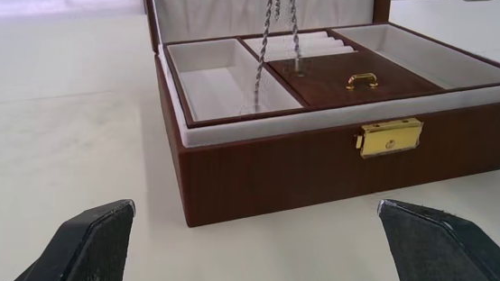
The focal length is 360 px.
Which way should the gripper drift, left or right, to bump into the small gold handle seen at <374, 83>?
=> right
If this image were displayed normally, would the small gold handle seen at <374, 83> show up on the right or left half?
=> right
